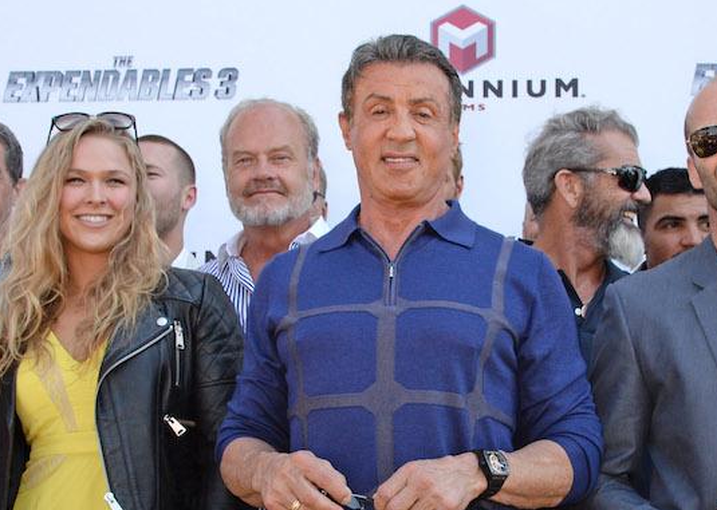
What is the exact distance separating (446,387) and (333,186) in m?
2.54

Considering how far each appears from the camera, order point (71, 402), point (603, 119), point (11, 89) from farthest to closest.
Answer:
point (11, 89) > point (603, 119) > point (71, 402)

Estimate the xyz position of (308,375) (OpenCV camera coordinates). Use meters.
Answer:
(-0.10, 0.24, 2.46)

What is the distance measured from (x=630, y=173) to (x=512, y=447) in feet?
4.42

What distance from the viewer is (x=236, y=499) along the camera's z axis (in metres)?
2.76

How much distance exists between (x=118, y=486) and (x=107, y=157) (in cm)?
80

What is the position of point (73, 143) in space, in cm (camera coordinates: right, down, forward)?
(-67, -26, 301)

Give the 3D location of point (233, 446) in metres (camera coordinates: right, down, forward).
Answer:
(-0.25, 0.39, 2.54)

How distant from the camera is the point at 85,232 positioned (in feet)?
9.70

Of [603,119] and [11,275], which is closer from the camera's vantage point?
[11,275]

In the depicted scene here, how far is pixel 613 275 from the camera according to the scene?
11.8ft

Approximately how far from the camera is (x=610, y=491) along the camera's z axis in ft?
8.34

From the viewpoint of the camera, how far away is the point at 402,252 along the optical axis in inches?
100

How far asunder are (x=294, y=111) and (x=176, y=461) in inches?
58.2

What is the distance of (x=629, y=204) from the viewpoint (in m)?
3.58

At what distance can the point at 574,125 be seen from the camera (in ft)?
12.3

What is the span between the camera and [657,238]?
3.80 meters

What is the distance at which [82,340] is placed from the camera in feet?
9.47

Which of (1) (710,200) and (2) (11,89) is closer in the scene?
(1) (710,200)

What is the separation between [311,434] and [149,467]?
0.48 metres

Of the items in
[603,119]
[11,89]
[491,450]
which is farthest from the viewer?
[11,89]

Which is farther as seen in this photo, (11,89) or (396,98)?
(11,89)

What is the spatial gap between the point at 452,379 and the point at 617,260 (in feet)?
7.30
